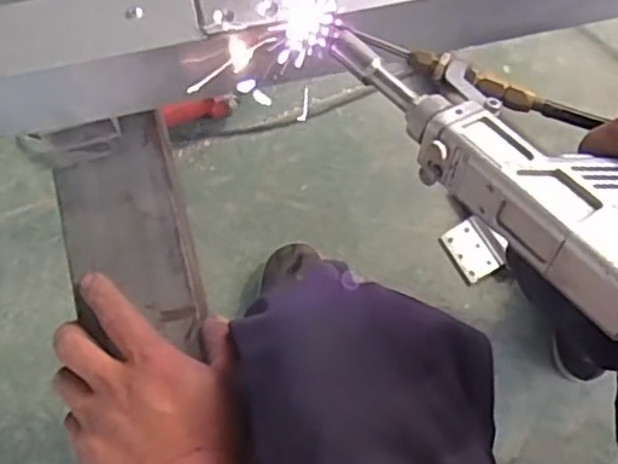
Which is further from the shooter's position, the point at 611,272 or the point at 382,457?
the point at 382,457

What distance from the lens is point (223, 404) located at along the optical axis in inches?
16.19

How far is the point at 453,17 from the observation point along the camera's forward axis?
0.459 meters

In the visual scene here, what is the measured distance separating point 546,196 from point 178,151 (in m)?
0.716

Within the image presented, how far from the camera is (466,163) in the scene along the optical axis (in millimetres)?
340

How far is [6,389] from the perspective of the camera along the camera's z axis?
0.871 metres

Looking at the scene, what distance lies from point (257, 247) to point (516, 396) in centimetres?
39.0

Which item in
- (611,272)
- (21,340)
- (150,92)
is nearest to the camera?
(611,272)

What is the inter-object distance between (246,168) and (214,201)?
64 mm

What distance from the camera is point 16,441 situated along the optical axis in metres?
0.859

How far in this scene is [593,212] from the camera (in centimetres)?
31.7

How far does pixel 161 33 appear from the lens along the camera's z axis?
1.359 feet

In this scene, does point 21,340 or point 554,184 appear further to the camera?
point 21,340

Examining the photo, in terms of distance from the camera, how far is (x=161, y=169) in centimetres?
50.0

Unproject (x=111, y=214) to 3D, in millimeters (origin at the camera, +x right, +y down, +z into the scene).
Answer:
(-137, -12, 490)

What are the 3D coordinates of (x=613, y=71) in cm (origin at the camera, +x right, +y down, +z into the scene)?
(46.3, -24.3, 104.5)

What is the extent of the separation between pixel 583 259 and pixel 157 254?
0.283 m

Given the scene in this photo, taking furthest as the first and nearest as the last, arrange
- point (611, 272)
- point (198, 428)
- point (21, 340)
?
point (21, 340)
point (198, 428)
point (611, 272)

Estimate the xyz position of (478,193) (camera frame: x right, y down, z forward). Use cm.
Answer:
(8.3, -1.9, 33.8)

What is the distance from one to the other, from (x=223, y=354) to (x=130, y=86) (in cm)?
18.0

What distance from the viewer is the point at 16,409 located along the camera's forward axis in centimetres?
86.7

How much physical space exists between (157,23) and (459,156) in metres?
0.201

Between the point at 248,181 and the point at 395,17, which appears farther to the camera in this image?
the point at 248,181
